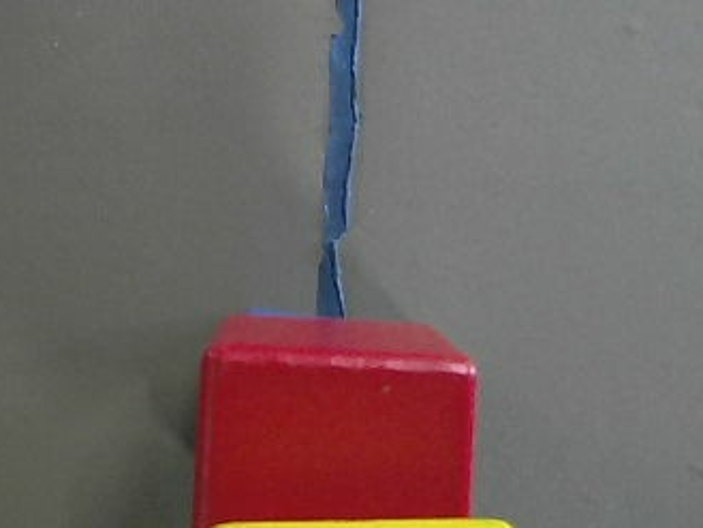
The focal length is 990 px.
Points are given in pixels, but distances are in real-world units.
How far does the spot at pixel <310, 112> sit from the spot at pixel <492, 308>? -> About 3.0 in
Distance of the spot at pixel <310, 112> from the lens? -> About 10.9 in
If I'm looking through this camera, how far away is the spot at pixel <627, 394>? -> About 11.4 in
Depth to the spot at pixel <103, 20>, please. -> About 10.6 in
What's the spatial distance between the spot at pixel <663, 103> and the spot at pixel <103, 20>? -> About 6.3 in
Along the viewing direction, how far away is the spot at pixel <41, 204>? -> About 10.7 in
Give me the range from the camera to the spot at pixel <663, 103>. -> About 11.2 in
